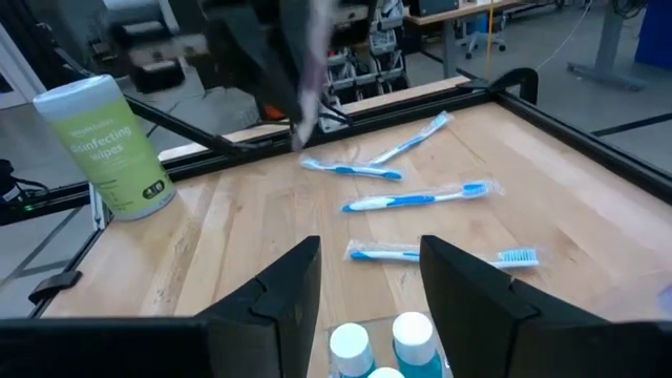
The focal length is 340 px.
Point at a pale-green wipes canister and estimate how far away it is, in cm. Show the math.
Pixel: (82, 106)
Opposite edges: (78, 164), (139, 128)
Size in the image = sqrt((139 - 78)^2 + (164 - 128)^2) = 71 px
Real size: about 10.0 cm
Distance from the camera = focal length * real size / size in the image = 340 * 10.0 / 71 = 47.9 cm
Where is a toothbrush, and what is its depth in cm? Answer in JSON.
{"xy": [477, 188], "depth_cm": 42.8}
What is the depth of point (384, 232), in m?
0.402
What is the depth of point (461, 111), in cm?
62.7
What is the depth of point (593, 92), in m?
2.334
